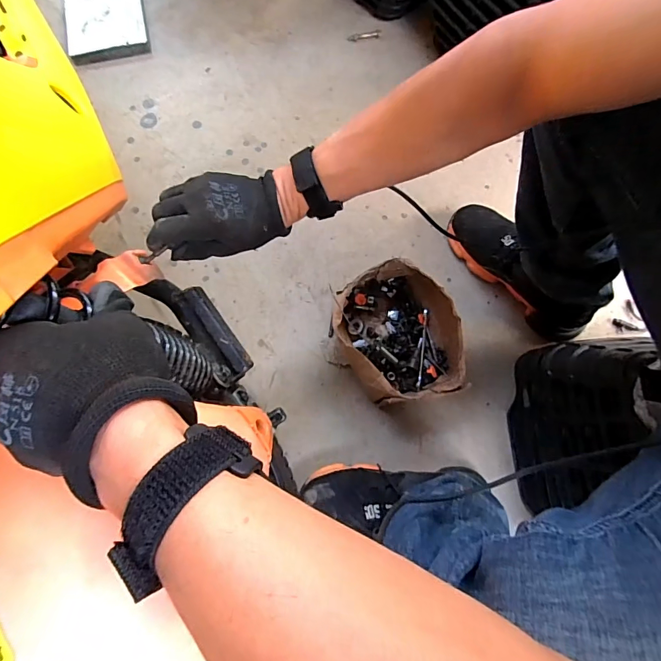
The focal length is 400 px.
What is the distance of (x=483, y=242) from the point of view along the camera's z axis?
2.159ft

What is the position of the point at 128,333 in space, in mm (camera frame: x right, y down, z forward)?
(-113, 1, 220)

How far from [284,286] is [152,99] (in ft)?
1.56

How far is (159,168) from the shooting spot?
0.71m

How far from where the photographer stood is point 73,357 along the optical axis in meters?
0.20

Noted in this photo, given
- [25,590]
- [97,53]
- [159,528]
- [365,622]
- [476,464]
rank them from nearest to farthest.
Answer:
[365,622], [159,528], [25,590], [476,464], [97,53]

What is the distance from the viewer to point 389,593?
0.14 metres

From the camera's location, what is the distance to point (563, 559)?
0.742 feet

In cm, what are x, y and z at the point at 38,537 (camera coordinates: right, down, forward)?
(-16.1, 11.2, 22.4)

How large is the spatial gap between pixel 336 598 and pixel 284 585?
0.02 metres

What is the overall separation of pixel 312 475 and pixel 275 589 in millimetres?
489

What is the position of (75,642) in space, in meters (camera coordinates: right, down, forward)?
(-0.135, 0.162, 0.221)

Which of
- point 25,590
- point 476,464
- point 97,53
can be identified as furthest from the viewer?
point 97,53

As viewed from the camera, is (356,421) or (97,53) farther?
(97,53)

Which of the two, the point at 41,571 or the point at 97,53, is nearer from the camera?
the point at 41,571

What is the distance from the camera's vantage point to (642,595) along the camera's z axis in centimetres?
20.5

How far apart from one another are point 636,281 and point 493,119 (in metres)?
0.25

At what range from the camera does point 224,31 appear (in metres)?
0.78

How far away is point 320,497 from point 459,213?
504 millimetres

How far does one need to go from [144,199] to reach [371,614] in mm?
750

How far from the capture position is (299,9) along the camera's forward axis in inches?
31.67

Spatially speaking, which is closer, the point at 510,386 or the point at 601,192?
the point at 601,192

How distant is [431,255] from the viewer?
0.71m
